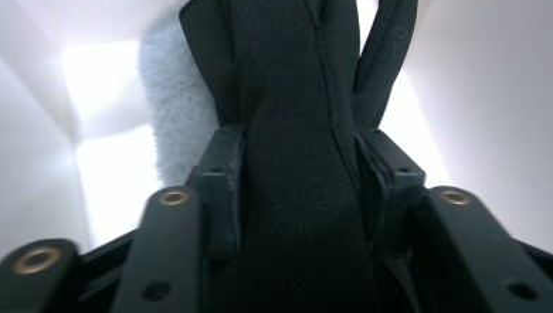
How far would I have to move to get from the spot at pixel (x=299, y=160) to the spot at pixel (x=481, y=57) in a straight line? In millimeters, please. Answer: Roughly 127 millimeters.
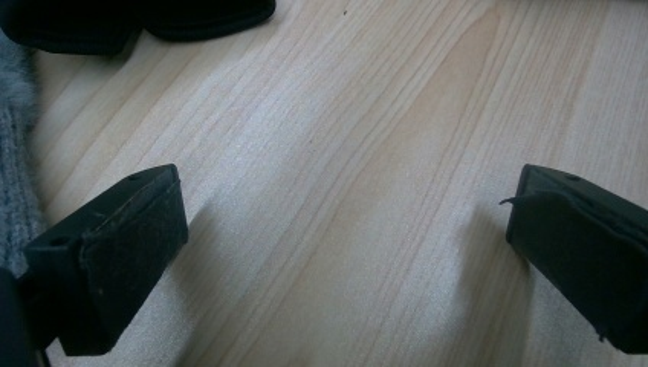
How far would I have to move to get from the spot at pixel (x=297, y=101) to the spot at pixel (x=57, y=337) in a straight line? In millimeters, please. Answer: Roughly 87 millimeters.
